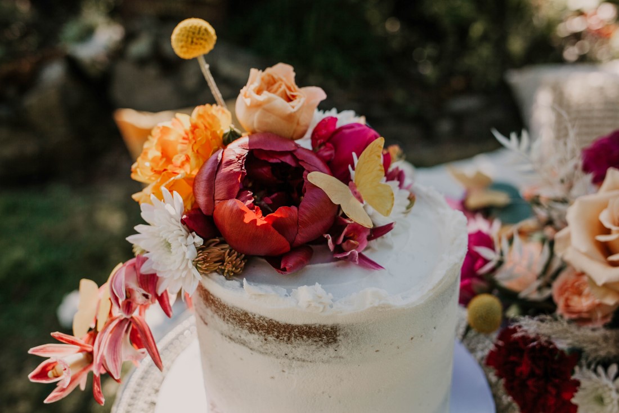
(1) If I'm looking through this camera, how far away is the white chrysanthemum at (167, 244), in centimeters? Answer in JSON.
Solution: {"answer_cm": 45.4}
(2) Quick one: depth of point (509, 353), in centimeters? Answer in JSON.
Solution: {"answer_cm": 55.5}
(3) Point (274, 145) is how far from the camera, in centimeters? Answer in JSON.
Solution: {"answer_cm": 46.4}
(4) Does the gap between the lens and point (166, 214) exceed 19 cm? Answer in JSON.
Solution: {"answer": true}
